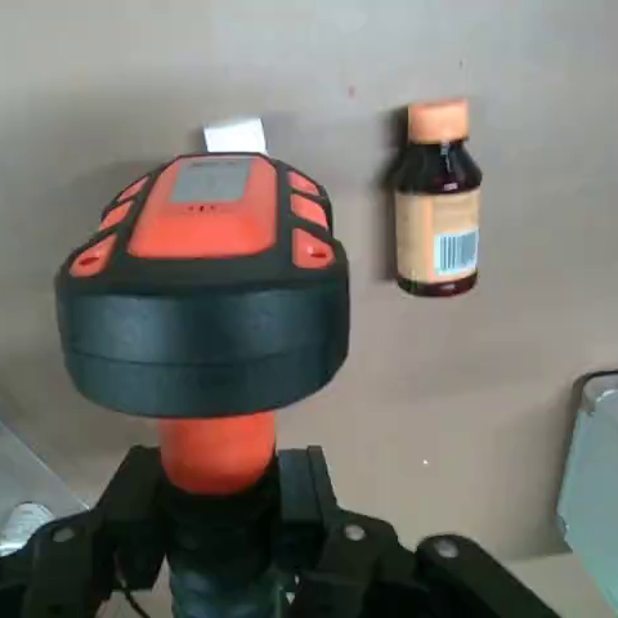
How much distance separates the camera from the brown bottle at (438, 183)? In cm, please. About 24.8 cm.
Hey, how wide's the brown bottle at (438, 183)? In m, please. About 0.041 m.
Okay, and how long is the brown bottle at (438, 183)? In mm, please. About 99 mm.
